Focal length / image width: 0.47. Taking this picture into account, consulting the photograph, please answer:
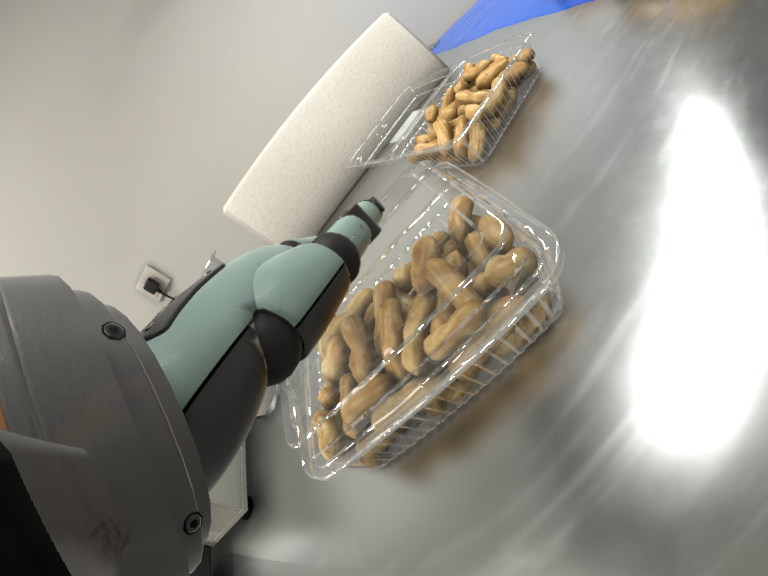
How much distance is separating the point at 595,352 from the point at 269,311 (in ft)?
0.431

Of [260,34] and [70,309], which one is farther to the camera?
[260,34]

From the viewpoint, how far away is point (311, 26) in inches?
28.86

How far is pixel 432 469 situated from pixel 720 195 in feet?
0.647

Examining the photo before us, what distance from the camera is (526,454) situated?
134 millimetres

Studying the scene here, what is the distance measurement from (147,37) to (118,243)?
0.561 metres

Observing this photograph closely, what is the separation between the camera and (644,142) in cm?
15.8

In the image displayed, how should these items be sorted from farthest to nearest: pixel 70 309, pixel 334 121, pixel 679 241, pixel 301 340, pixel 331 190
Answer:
pixel 331 190
pixel 334 121
pixel 679 241
pixel 301 340
pixel 70 309

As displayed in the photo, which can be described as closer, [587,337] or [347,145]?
[587,337]

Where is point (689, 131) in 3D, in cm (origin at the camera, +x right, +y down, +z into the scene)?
(17.0, -8.7, 13.3)

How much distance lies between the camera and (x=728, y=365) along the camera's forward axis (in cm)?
8.3

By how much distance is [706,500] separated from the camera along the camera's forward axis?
0.221 ft

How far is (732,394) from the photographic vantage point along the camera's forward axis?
0.255 ft

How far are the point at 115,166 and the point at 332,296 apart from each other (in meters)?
0.982

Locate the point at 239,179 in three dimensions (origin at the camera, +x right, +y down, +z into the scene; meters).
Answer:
(-0.373, -0.280, 0.842)

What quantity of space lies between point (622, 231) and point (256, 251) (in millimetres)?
165

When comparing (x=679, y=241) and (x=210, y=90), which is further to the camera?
(x=210, y=90)

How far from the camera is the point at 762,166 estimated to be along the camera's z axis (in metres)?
0.091

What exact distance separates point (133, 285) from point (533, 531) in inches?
42.28

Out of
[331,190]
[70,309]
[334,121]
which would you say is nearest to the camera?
[70,309]

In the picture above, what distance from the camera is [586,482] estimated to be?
0.107m

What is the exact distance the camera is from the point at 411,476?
0.174 metres

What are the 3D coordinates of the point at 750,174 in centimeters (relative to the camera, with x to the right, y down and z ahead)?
(17.0, -5.3, 9.6)
